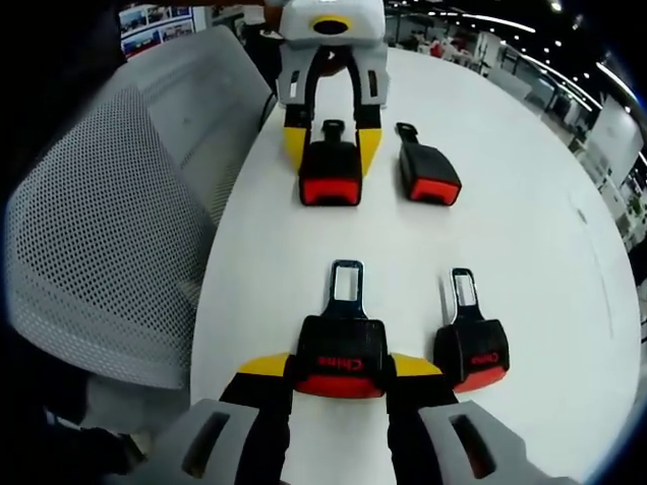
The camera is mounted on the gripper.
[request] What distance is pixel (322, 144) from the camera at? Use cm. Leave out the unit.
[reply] 19.4
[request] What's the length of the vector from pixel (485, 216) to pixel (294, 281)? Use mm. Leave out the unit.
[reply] 208
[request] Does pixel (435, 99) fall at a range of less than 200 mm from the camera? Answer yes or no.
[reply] no
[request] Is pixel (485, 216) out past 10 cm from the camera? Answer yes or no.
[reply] yes
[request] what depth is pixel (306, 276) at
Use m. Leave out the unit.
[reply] 0.157
